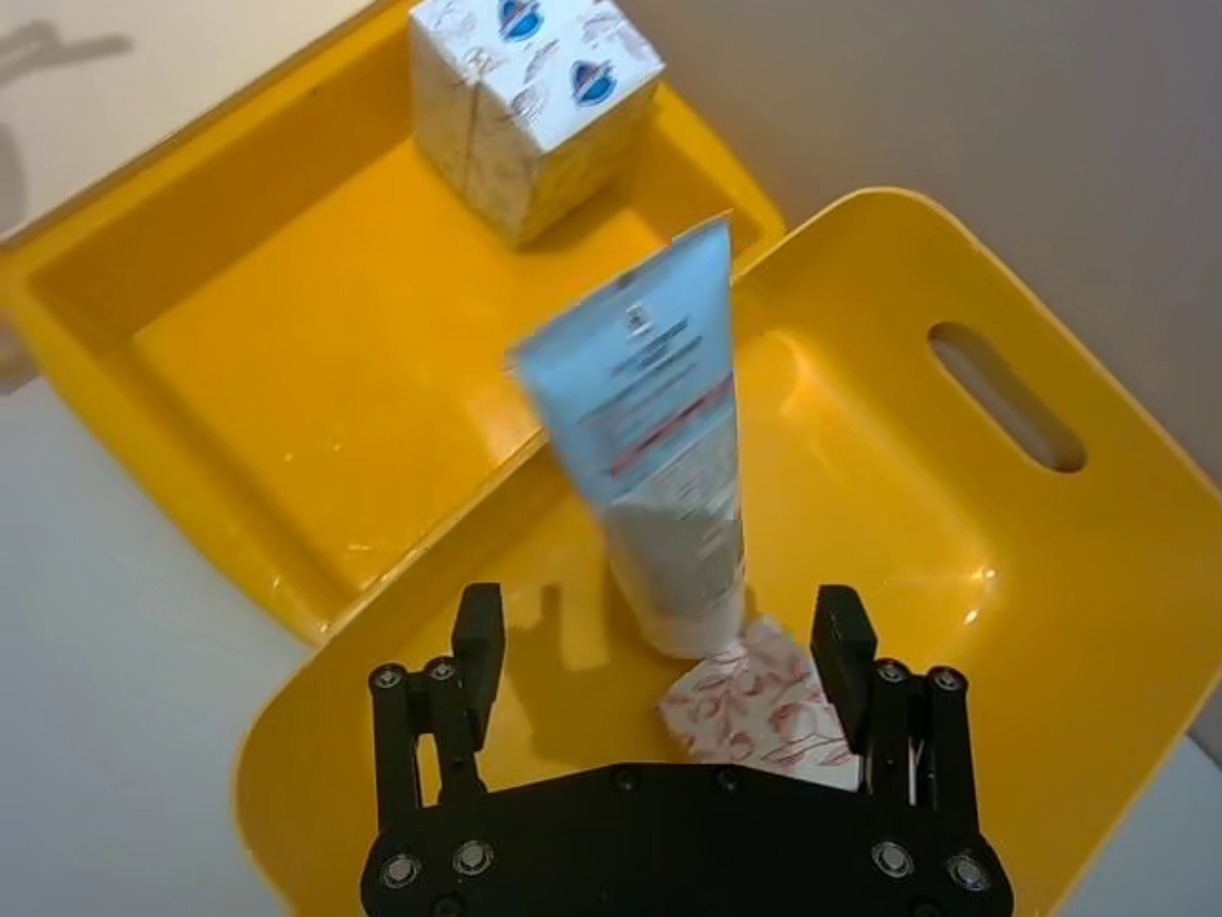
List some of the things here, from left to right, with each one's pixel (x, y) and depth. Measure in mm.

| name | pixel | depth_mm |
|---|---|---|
| yellow plastic tray | [285, 325] | 334 |
| white patterned box | [527, 107] | 259 |
| white red patterned packet | [760, 702] | 289 |
| yellow plastic tray | [1081, 612] | 312 |

